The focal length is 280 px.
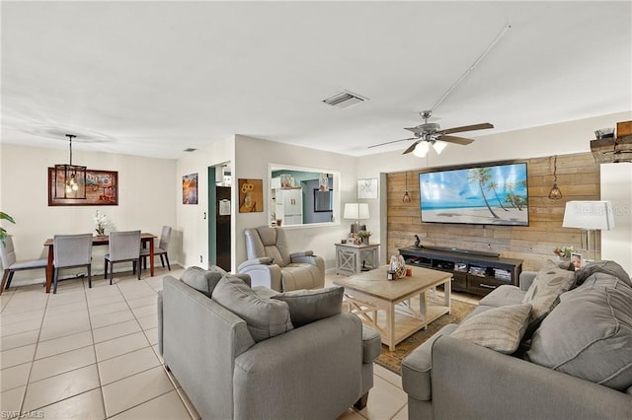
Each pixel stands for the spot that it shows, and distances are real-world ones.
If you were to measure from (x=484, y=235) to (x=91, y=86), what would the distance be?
17.2ft

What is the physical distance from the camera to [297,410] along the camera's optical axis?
4.57 feet

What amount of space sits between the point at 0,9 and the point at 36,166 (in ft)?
14.9

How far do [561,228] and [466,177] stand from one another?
1.36 m

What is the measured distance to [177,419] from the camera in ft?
5.76

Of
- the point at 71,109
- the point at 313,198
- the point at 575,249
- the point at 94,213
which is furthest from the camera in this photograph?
the point at 313,198

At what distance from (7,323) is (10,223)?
7.89 ft

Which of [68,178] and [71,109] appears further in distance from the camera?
[68,178]

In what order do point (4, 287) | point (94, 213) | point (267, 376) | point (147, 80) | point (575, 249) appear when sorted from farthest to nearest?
point (94, 213) → point (4, 287) → point (575, 249) → point (147, 80) → point (267, 376)

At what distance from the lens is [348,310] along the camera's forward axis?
10.8ft

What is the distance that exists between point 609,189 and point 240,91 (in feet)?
13.9

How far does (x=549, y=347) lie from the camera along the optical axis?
46.7 inches

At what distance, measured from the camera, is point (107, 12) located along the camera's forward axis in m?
1.56

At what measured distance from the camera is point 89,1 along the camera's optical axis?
4.83ft

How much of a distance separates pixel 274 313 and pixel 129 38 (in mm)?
1942

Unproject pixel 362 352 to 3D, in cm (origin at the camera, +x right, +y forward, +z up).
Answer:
(30, 180, -92)

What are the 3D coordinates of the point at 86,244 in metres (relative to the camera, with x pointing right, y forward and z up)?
(-3.65, 4.44, -0.54)

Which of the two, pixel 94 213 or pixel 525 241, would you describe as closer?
pixel 525 241

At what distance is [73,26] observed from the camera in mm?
1674

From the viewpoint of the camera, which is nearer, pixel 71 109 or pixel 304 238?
pixel 71 109

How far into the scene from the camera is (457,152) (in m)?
4.53

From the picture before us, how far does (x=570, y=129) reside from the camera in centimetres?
354

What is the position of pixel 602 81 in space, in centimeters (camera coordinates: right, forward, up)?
(253, 246, 113)
